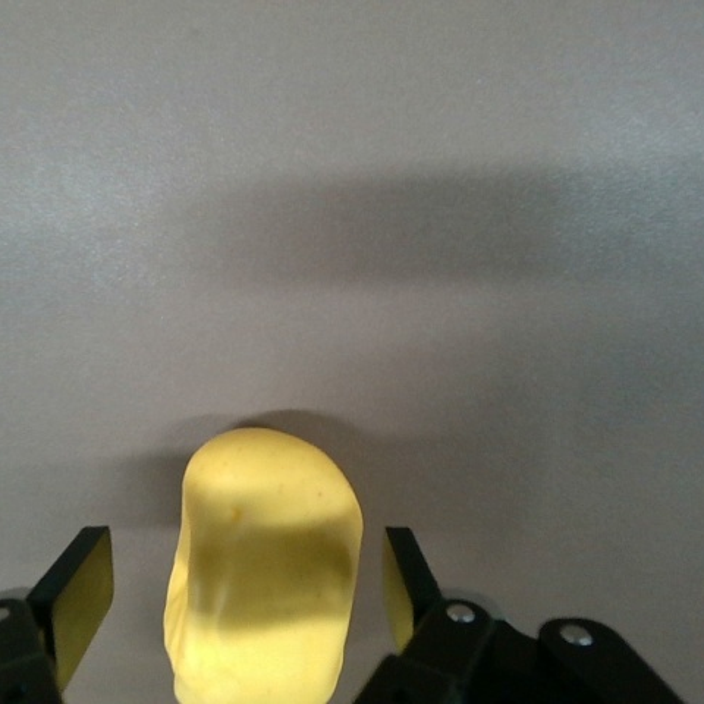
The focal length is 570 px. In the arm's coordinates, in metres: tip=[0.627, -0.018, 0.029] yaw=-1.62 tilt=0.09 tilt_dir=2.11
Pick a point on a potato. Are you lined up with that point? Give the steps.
Potato: at (263, 572)
Spot straight below the gripper: (247, 573)
Offset right in the picture ≈ 0.006 m
Offset up in the picture ≈ 0.005 m
Picture right, in the arm's axes = (cos(yaw), sin(yaw)) = (cos(-1.62), sin(-1.62)) = (-0.049, -0.999)
Picture up, in the arm's axes = (-sin(yaw), cos(yaw)) = (0.999, -0.049)
Move = offset right × picture right + offset up × picture up = 0.006 × (-0.049, -0.999) + 0.005 × (0.999, -0.049) = (0.005, -0.006) m
New position = tip + move = (0.627, -0.018) + (0.005, -0.006) = (0.632, -0.024) m
Distance to move = √(0.005² + (-0.006)²) = 0.008 m
Lined up (within 0.02 m)? 0.008 < 0.02, so yes
